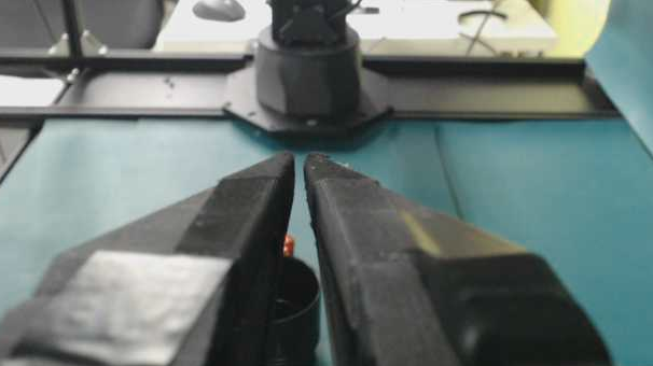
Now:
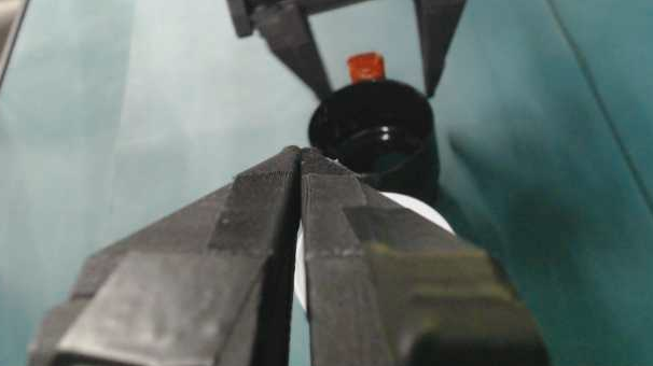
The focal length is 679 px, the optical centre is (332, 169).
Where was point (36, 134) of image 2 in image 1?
out of view
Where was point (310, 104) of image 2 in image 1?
hidden
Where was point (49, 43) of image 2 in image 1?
[8, 228]
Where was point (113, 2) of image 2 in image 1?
[82, 204]
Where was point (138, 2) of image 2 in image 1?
[106, 210]
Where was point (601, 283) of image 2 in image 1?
out of view
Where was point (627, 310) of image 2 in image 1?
out of view
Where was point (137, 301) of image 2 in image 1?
on the gripper
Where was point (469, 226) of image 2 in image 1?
out of view
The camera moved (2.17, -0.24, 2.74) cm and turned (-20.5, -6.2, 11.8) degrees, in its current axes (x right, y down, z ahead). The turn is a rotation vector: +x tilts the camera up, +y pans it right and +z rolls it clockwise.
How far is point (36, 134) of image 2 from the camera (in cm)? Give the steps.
Same point in image 1: out of view, so can't triangulate
Depth ≈ 54.4 cm
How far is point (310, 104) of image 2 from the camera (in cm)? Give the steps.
Same point in image 1: hidden, so can't triangulate
Depth ≈ 49.4 cm
